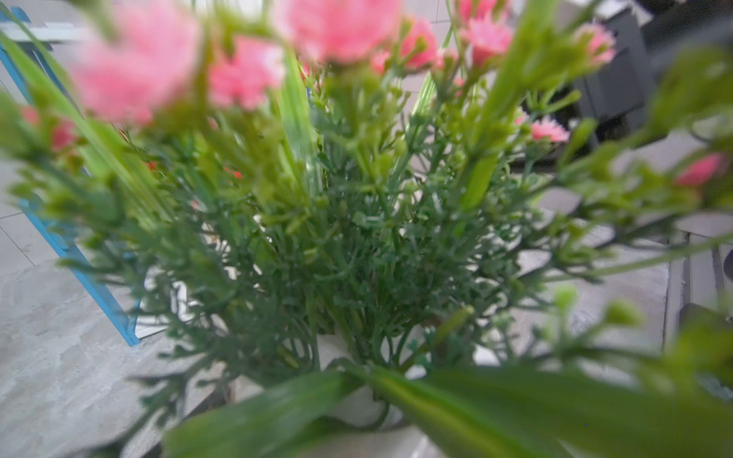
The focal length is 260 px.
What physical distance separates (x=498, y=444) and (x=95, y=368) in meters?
0.380

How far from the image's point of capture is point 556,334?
0.064m

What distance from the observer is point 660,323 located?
0.288 metres

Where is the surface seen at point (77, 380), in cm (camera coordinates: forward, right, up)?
(25.5, -28.1, -13.5)

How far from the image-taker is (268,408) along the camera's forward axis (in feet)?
0.213

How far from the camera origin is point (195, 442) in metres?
0.057

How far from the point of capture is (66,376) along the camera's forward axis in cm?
26.0

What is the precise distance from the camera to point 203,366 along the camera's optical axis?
8.9 cm

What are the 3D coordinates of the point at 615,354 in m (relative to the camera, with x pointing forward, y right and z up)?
(0.047, 0.048, -0.020)

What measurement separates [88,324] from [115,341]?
0.059 meters

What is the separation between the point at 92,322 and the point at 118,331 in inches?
1.80

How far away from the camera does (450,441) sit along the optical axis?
5.4cm

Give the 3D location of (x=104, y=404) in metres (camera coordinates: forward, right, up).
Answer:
(0.236, -0.235, -0.145)

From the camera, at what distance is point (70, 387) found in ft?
0.821

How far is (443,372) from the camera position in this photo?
5.7cm
